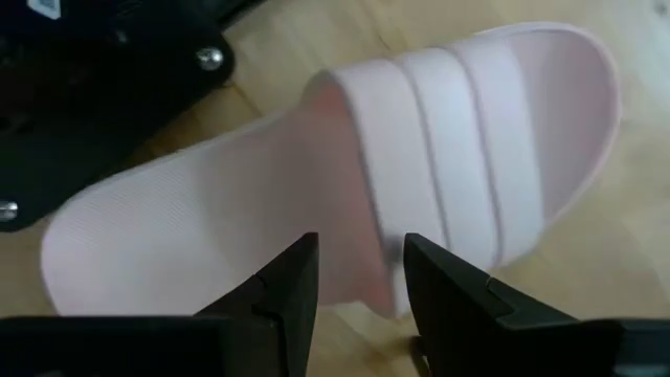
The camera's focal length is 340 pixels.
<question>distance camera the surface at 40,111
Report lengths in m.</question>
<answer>0.114</answer>
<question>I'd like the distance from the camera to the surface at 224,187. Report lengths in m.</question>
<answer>0.140</answer>
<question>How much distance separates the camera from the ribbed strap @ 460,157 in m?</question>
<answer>0.115</answer>
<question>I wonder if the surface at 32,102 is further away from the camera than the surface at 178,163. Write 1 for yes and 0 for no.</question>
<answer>0</answer>
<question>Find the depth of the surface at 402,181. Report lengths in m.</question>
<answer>0.109</answer>
